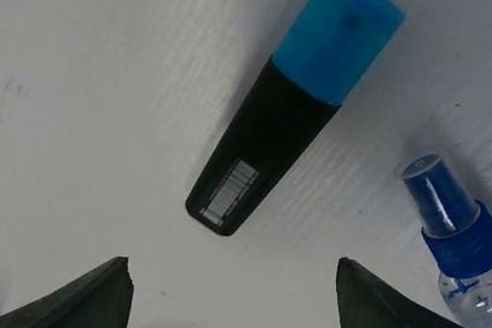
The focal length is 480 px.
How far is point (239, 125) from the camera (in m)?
0.162
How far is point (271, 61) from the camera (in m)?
0.148
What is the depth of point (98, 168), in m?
0.206
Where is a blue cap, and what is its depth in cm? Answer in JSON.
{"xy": [346, 23], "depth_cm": 13.3}
